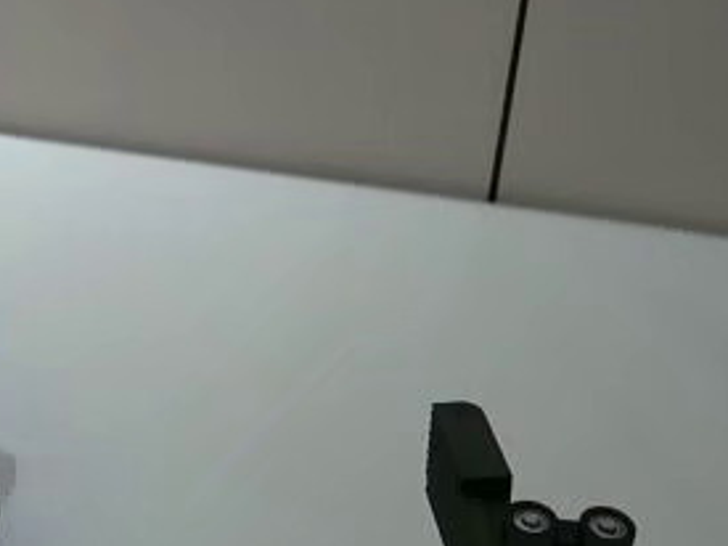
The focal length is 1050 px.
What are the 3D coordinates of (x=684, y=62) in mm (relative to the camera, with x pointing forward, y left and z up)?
(513, -148, 100)

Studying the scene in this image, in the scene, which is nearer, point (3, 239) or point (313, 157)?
point (3, 239)

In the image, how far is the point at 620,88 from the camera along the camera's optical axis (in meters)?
0.525

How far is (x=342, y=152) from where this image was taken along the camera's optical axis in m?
0.571

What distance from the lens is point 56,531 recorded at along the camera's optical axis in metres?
0.356

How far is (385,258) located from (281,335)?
8.0cm

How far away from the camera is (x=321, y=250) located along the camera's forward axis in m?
0.516

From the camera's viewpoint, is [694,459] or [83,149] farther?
[83,149]

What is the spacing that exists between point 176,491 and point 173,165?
242 mm

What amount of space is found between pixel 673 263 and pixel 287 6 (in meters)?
0.226

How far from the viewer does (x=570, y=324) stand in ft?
1.583

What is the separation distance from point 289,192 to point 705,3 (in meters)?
0.218

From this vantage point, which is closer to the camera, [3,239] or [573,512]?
[573,512]

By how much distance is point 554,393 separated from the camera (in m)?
0.442

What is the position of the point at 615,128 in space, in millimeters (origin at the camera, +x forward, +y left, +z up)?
(537, -122, 72)

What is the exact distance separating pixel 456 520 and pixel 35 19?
1.566 feet

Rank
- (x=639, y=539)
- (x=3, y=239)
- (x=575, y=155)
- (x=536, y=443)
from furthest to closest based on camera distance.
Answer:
(x=575, y=155)
(x=3, y=239)
(x=536, y=443)
(x=639, y=539)

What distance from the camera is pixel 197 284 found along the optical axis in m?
0.484

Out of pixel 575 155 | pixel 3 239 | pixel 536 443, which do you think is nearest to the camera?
pixel 536 443

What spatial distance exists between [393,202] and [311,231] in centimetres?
5.4

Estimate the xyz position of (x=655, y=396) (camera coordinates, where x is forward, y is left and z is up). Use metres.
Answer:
(0.446, -0.113, -0.048)

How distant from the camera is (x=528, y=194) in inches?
22.23

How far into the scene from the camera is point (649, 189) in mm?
552
